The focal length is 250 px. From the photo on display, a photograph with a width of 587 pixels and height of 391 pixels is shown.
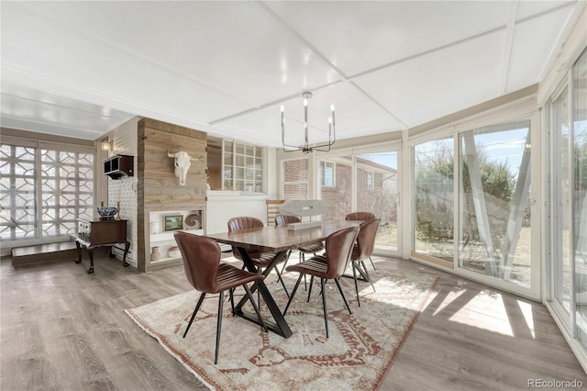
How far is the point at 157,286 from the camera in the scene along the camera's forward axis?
10.8 feet

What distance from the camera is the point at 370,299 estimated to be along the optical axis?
2.84m

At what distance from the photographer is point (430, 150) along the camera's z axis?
4.27 m

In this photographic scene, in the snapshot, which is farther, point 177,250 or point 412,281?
point 177,250

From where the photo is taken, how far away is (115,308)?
264 cm

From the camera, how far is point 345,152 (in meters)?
5.43

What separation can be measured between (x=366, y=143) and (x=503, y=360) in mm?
4039

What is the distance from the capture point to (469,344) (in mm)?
1972

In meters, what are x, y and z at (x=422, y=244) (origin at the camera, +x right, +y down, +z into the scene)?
(2.23, 0.85, 4.39)

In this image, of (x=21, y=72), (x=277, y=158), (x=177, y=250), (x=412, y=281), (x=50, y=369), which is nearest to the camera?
(x=50, y=369)

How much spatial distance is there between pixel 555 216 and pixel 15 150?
827 centimetres

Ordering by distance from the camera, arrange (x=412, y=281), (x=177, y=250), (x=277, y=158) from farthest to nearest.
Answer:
(x=277, y=158) → (x=177, y=250) → (x=412, y=281)

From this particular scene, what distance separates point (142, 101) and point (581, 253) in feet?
15.3

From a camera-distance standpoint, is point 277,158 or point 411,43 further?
point 277,158

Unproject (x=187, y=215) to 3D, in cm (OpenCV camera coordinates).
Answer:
(-193, 36, 463)

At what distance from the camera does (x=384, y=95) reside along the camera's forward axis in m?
3.11

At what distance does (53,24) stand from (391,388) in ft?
11.0

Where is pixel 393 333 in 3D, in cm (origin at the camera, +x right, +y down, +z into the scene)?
(84, 116, 213)

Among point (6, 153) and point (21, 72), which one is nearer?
point (21, 72)

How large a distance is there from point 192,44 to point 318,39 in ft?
3.32

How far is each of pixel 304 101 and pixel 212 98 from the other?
3.82 feet

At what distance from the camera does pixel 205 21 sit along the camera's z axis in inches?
69.9

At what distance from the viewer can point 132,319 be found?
238cm
